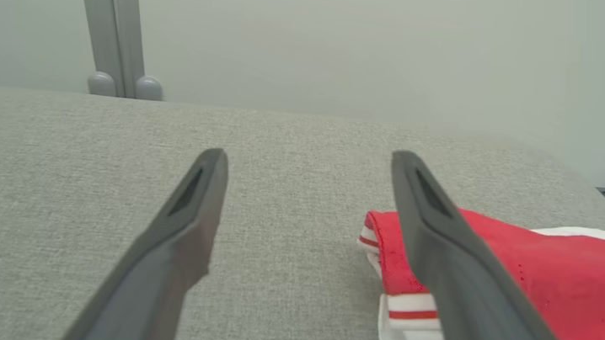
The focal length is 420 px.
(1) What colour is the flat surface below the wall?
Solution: The surface is grey.
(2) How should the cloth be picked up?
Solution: Pinch a raised fold and lift gently
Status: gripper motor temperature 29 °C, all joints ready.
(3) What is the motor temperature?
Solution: 29 °C
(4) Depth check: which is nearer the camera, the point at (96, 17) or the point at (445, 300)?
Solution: The point at (96, 17) and the point at (445, 300) differ in depth, and the closer of them is the point at (445, 300).
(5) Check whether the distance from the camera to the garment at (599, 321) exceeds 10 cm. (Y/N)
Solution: Y
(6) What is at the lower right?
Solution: A piece of folded fabric
